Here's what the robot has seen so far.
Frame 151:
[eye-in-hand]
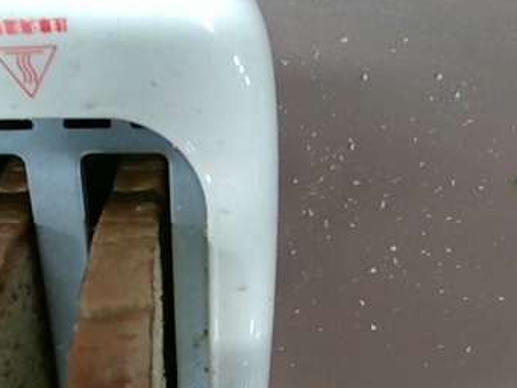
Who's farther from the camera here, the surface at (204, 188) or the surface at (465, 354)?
surface at (465, 354)

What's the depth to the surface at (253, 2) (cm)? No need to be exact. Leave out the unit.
16

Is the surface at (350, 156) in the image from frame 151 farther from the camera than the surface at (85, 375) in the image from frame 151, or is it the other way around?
surface at (350, 156) in the image from frame 151

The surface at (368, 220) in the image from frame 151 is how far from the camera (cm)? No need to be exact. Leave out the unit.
35

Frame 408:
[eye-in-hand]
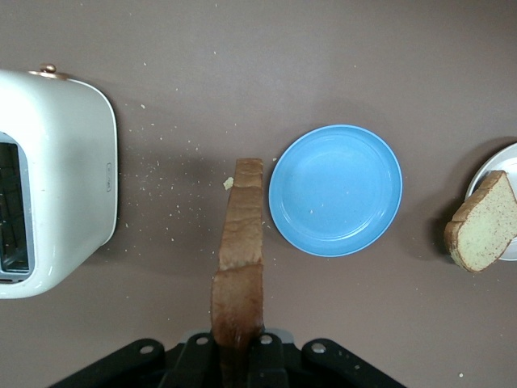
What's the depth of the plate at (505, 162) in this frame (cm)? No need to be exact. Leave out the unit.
47

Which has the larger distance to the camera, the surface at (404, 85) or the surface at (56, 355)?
surface at (56, 355)

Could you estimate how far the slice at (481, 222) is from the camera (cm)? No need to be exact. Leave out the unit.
46

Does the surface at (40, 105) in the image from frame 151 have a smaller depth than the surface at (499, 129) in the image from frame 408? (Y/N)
Y

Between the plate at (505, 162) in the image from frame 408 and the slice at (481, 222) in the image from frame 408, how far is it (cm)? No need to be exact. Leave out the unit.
10

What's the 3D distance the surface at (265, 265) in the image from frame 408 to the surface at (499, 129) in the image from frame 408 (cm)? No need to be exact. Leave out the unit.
42

